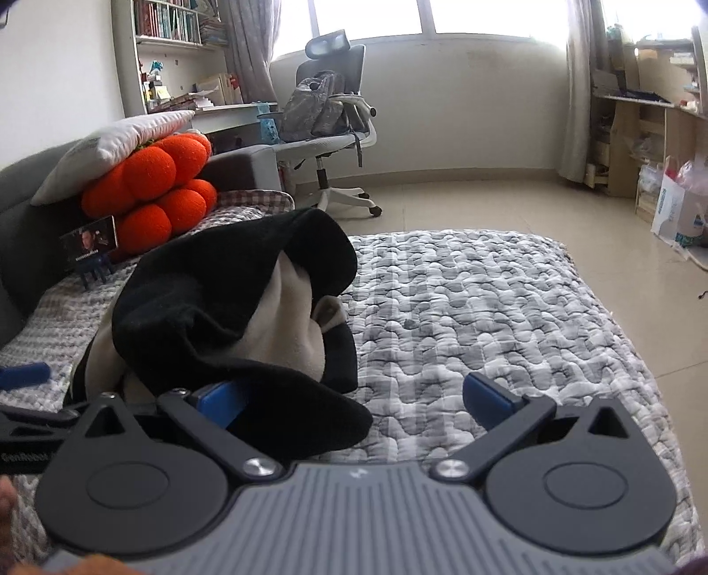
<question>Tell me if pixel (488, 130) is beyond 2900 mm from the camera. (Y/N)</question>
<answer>N</answer>
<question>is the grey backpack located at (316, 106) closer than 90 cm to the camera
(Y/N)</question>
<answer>N</answer>
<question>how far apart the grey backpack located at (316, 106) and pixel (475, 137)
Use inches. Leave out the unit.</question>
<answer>46.2</answer>
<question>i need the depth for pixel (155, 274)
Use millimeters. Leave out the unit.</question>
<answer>185</answer>
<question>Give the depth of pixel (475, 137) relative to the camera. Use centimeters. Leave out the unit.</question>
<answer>198.9</answer>
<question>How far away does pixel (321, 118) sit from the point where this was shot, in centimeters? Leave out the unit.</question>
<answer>147.1</answer>
